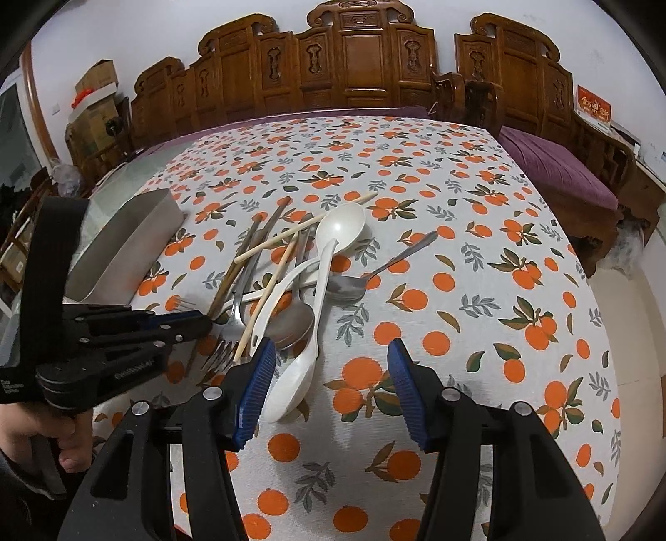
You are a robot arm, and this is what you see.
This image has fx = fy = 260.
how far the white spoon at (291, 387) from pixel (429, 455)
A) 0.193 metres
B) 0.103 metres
B

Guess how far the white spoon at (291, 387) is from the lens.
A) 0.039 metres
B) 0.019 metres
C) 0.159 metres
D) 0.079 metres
C

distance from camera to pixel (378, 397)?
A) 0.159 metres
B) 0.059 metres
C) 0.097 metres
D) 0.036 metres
A

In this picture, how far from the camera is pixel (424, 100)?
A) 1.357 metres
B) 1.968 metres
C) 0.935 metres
C

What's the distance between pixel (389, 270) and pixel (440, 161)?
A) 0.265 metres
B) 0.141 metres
A

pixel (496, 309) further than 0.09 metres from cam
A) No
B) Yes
B

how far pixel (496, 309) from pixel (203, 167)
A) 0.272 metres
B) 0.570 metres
B

